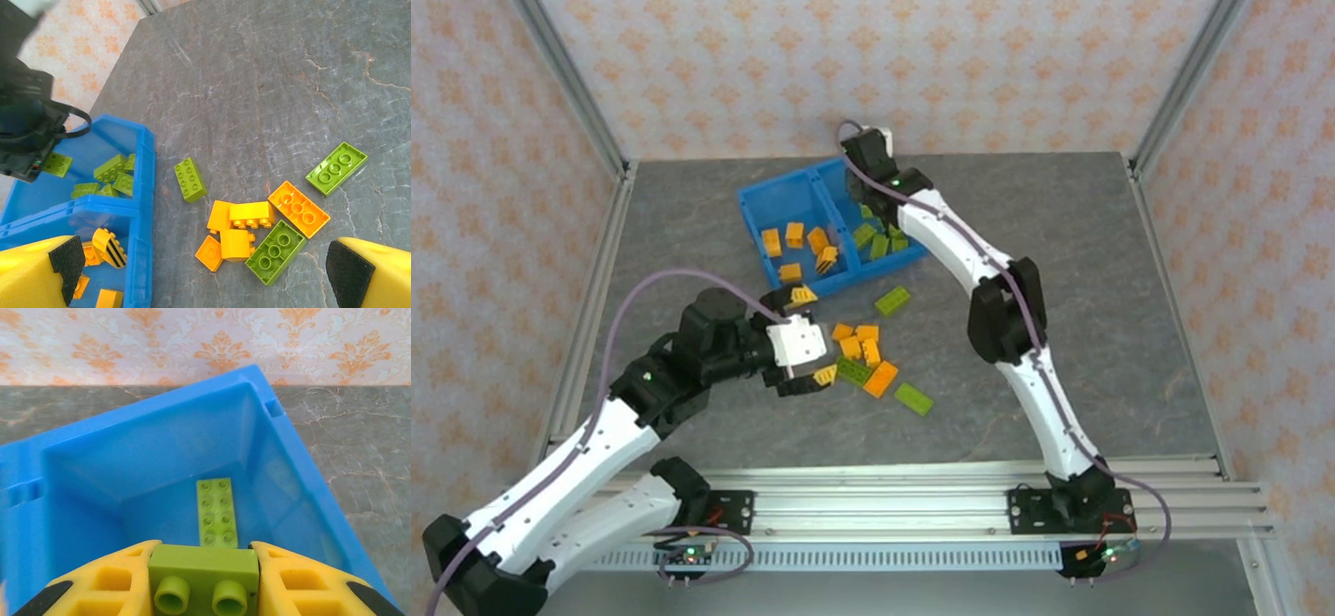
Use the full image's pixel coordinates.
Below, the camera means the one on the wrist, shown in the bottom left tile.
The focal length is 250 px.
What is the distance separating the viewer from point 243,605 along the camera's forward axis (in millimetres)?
66

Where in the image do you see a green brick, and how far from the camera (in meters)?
(204, 564), 0.070 meters

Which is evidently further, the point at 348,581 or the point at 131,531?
the point at 131,531

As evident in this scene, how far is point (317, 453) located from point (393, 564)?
0.373ft

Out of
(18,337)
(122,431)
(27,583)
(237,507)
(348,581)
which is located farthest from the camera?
(18,337)

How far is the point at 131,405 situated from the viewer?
155mm

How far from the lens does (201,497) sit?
22.9 cm

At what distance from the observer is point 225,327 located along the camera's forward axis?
0.795ft

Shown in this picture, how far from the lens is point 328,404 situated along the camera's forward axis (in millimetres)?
277

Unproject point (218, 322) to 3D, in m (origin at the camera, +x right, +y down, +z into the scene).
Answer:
(0.010, -0.131, 0.238)

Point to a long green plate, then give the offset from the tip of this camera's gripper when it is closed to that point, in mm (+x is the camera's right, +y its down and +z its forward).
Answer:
[215,512], offset (7, 11, 128)

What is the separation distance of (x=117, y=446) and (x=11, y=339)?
0.748ft

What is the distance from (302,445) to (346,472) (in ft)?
0.447

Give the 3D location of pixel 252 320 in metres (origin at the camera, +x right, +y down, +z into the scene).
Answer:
(0.042, -0.131, 0.233)

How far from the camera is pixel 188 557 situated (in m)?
0.072

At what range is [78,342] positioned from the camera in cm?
27.2

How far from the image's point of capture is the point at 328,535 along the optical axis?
0.122 m

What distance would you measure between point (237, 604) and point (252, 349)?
251 mm

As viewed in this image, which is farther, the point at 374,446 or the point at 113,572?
the point at 374,446
